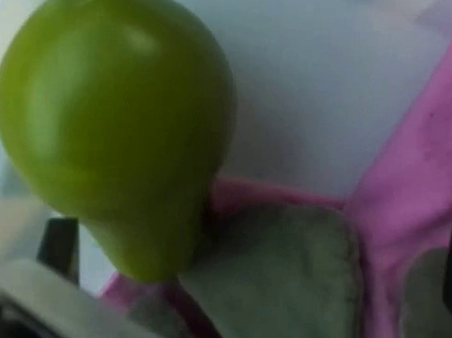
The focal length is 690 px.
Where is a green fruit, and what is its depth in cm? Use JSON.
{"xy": [114, 80], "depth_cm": 17.2}
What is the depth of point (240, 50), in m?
0.22
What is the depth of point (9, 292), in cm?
11.4
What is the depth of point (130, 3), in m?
0.18
